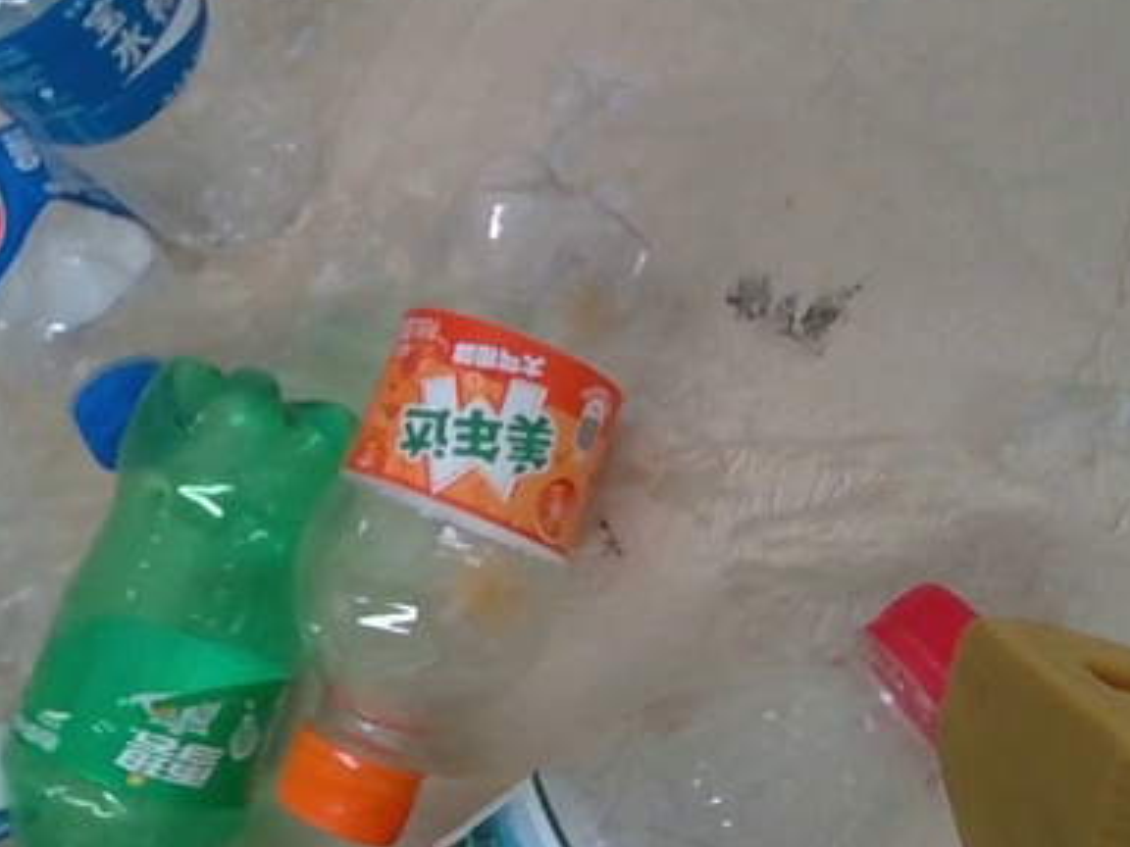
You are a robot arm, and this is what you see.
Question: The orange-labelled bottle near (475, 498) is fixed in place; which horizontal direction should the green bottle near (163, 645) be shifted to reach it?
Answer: right

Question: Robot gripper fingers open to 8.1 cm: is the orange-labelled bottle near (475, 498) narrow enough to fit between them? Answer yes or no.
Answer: yes

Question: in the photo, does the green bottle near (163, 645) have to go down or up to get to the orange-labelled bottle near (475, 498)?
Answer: up

